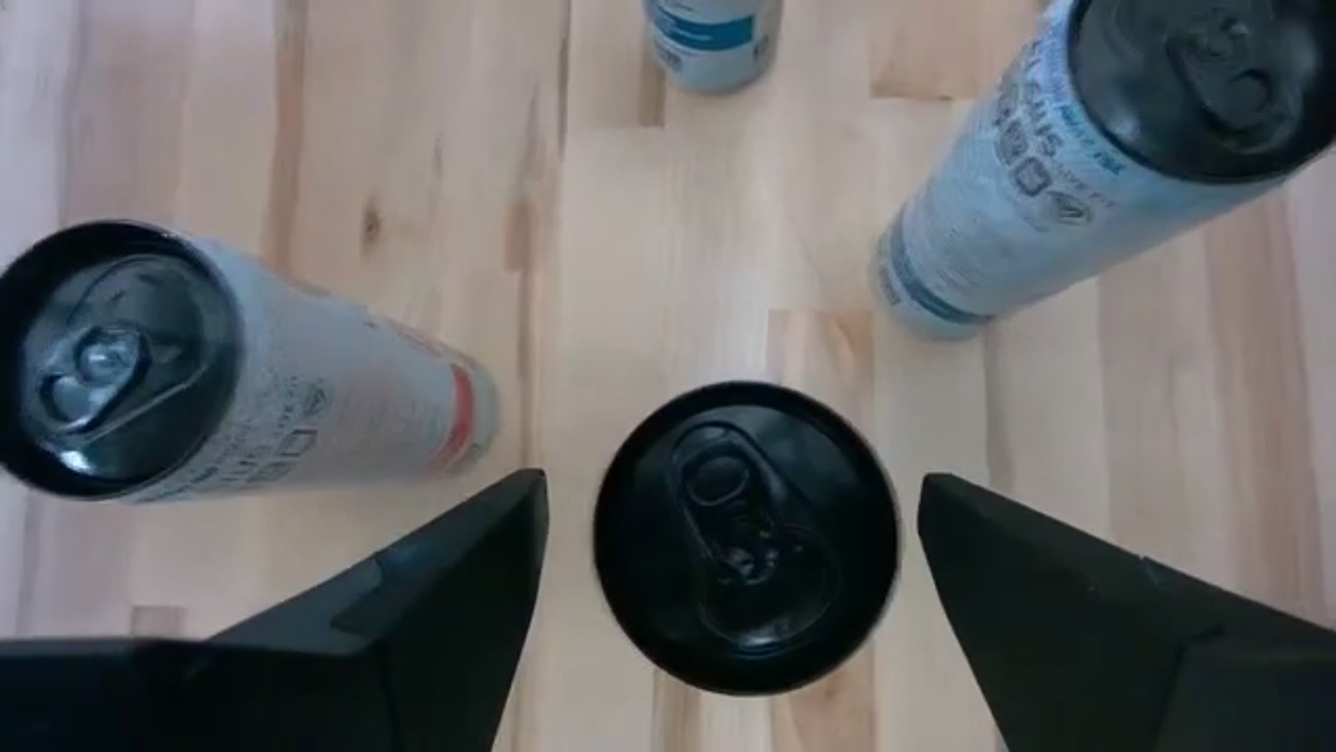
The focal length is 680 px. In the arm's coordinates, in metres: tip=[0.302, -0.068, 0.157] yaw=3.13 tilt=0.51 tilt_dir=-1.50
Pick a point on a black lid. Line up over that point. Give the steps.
Black lid: at (746, 535)
Going straight down, the gripper lands at: (735, 499)
Error right in the image ≈ 0.001 m
Error up in the image ≈ -0.006 m
Image right, in the arm's axes = (cos(yaw), sin(yaw)) = (cos(3.13), sin(3.13)) = (-1.000, 0.012)
Image up, in the arm's axes = (-sin(yaw), cos(yaw)) = (-0.012, -1.000)
Move = error right × image right + error up × image up = 0.001 × (-1.000, 0.012) + (-0.006) × (-0.012, -1.000) = (-0.001, 0.006) m
New position = tip + move = (0.302, -0.068) + (-0.001, 0.006) = (0.301, -0.062) m
Length of the move = √((-0.001)² + 0.006²) = 0.006 m
Lined up to begin with (within 0.02 m)? 0.006 < 0.02, so yes
